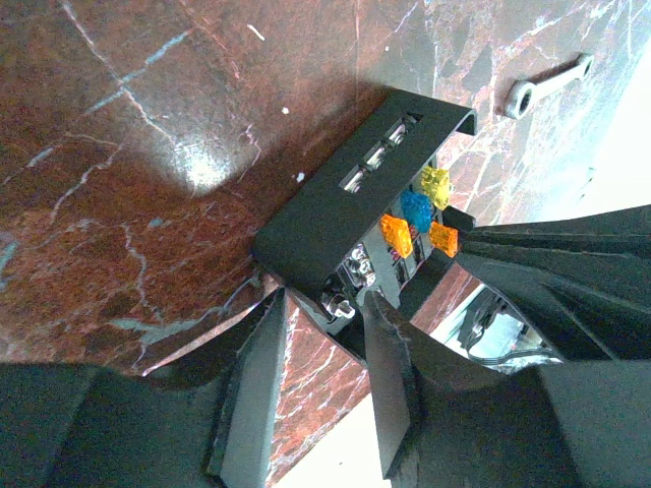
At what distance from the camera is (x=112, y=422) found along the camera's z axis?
0.111 feet

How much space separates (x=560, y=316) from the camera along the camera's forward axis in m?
0.147

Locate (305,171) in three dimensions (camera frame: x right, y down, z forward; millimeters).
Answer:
(-7, -25, 137)

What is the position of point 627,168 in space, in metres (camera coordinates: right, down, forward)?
(0.444, -0.114, 0.583)

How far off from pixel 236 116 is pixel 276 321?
0.192ft

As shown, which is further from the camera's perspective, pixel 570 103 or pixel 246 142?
pixel 570 103

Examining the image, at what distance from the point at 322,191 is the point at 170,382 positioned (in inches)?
3.28

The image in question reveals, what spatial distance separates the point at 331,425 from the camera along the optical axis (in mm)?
270

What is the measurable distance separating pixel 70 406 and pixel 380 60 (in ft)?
0.456

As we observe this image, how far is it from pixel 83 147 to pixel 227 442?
2.60 inches

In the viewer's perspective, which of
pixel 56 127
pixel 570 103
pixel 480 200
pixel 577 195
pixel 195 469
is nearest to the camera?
pixel 195 469

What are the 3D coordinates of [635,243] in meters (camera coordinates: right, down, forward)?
(0.093, -0.001, 0.119)

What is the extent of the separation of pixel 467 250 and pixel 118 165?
0.127 metres

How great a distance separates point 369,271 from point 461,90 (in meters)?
0.108

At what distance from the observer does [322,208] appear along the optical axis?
5.04 inches

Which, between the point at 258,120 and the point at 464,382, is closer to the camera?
the point at 464,382

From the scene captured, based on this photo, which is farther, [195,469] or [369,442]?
[369,442]

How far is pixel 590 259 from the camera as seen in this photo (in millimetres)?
124

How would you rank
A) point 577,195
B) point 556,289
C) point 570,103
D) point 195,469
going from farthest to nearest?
point 577,195, point 570,103, point 556,289, point 195,469

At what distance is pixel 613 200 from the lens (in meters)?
0.622

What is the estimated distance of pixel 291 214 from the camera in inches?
5.16

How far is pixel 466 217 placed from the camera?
190 mm

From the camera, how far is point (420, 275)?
19.6 centimetres
